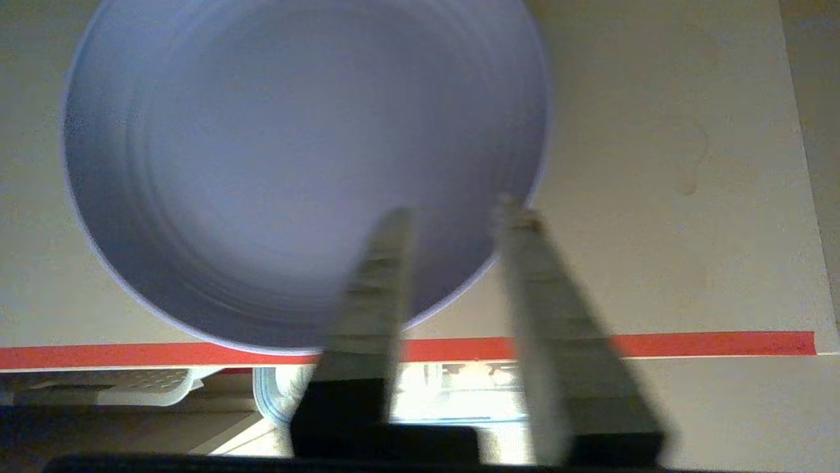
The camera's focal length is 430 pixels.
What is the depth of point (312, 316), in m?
0.174
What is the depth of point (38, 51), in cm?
21.0
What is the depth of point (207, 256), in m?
0.185
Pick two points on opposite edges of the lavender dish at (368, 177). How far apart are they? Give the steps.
Real size: about 18.9 cm
Edge pixels: (65, 177), (541, 177)
Size in the image = 541 - 65 = 476 px
